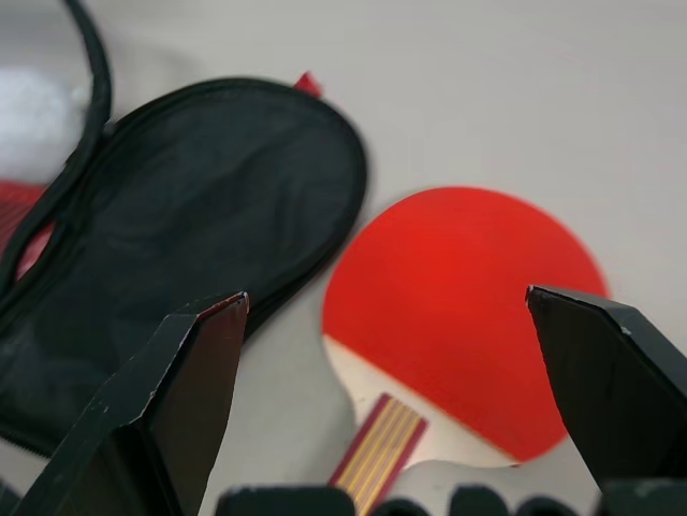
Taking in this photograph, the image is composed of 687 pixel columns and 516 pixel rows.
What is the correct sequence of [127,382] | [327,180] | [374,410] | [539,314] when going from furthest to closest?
[327,180] > [374,410] > [539,314] > [127,382]

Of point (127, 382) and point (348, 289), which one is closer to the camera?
point (127, 382)

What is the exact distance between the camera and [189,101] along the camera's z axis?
304 mm

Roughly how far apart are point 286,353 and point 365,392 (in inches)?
1.80

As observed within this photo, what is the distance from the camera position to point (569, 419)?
0.084 meters

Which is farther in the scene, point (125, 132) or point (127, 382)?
point (125, 132)

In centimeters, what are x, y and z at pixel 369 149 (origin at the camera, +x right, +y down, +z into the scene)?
(2.2, -7.3, 28.7)

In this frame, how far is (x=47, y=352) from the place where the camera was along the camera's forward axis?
0.228 m

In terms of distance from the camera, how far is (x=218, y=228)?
25.8 centimetres

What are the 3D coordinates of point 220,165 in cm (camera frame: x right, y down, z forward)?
(-7.7, -6.1, 27.9)

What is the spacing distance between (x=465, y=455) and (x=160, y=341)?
173mm

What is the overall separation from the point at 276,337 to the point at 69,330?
117 mm

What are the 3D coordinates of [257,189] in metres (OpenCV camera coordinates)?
(-0.052, -0.043, 0.271)

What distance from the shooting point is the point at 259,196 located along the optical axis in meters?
0.268

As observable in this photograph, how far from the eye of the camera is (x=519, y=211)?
0.263 meters

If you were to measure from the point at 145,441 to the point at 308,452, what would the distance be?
0.512 ft

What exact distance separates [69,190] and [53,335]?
0.092 m

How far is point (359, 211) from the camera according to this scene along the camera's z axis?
0.874ft

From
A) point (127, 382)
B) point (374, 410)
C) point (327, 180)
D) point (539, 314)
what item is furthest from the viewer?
point (327, 180)

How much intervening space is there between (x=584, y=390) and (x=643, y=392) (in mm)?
15

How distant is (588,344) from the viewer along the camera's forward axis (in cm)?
7.8

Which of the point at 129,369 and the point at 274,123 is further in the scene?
the point at 274,123

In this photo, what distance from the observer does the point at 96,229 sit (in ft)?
0.848
